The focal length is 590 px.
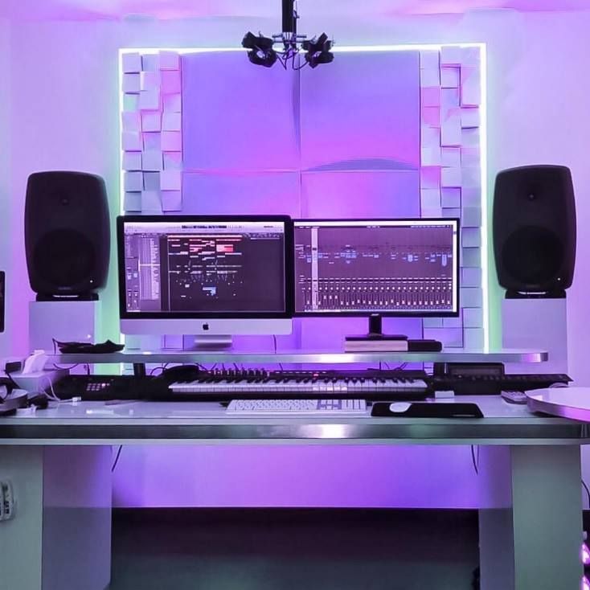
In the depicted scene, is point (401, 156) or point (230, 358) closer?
point (230, 358)

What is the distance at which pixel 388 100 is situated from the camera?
2773mm

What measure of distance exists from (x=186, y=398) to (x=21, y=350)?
1518 millimetres

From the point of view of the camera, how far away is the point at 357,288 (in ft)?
6.56

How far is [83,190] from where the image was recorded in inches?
93.7

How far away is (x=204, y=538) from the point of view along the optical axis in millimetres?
2516

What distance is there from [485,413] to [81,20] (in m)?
2.58

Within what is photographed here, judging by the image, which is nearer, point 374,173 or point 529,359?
point 529,359

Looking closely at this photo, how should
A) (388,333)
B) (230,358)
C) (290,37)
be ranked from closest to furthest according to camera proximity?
(230,358)
(290,37)
(388,333)

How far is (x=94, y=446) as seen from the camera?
1901 millimetres

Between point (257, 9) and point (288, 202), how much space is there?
909 mm

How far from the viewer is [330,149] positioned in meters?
2.78

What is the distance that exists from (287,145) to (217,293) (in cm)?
112

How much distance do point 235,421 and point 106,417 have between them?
318mm

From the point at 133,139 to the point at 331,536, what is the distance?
79.0 inches

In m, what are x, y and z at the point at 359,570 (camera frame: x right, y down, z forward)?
(0.24, 1.04, 2.21)

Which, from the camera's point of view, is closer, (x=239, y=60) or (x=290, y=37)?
(x=290, y=37)

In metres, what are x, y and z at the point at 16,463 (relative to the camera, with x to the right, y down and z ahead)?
(-0.70, 0.42, 1.48)

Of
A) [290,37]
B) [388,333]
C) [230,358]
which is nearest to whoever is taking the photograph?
[230,358]

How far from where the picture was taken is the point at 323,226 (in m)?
1.98

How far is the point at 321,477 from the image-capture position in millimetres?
2738

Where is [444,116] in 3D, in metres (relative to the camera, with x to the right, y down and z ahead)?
(0.70, -0.84, 2.76)

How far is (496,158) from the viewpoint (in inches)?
108
